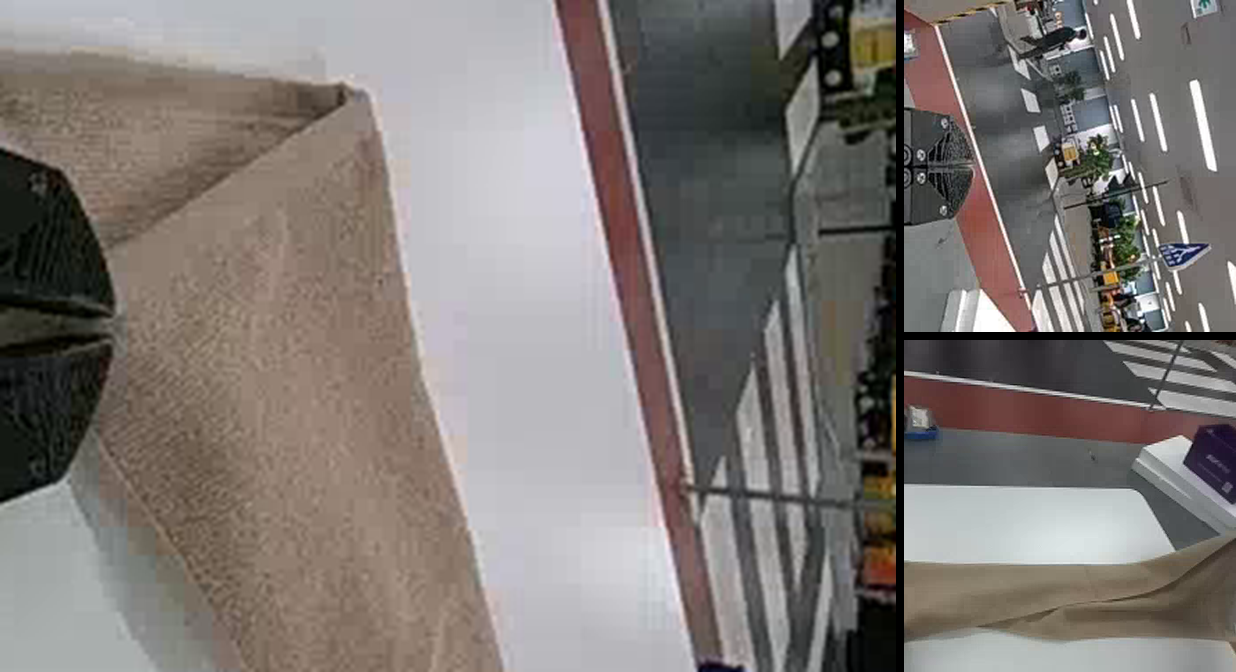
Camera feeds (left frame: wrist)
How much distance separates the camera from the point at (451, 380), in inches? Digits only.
15.5

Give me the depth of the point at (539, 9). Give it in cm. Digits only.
46.6

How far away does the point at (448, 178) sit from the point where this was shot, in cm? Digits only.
39.2

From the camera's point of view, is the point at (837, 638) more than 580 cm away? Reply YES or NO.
YES.

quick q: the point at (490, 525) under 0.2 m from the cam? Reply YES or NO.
NO.

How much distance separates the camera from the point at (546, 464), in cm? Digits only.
47.9

